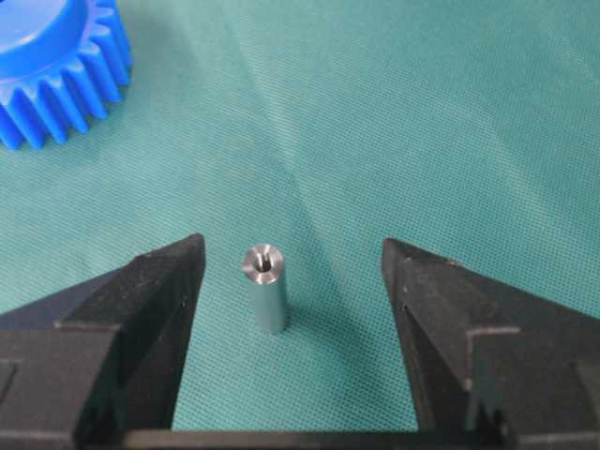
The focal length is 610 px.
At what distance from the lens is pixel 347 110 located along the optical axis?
247 millimetres

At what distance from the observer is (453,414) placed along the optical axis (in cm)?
11.5

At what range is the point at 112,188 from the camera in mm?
231

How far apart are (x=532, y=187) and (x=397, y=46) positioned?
0.277 feet

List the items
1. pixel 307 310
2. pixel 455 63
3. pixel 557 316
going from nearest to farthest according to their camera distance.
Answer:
pixel 557 316 < pixel 307 310 < pixel 455 63

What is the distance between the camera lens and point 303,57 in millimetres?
259

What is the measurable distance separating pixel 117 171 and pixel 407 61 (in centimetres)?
12.8

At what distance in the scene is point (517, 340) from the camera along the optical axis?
9.4 centimetres

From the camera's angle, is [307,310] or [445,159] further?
[445,159]

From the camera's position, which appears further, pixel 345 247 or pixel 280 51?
pixel 280 51

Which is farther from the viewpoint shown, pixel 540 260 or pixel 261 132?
pixel 261 132

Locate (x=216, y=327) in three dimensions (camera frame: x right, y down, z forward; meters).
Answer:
(-0.027, 0.032, 0.207)

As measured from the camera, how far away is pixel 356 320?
0.681 ft

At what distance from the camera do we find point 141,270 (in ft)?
0.400

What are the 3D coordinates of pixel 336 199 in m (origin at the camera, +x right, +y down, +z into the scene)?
(0.015, -0.013, 0.229)

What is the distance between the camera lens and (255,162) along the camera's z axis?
0.236 meters

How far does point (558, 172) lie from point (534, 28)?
7.3 centimetres

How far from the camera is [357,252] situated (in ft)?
0.717

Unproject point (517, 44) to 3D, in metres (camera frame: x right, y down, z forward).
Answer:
(0.095, -0.081, 0.261)

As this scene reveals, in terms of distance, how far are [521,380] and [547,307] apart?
0.025 metres

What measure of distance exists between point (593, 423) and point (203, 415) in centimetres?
13.8

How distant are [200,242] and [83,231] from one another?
90 mm

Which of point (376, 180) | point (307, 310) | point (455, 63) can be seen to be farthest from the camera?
point (455, 63)
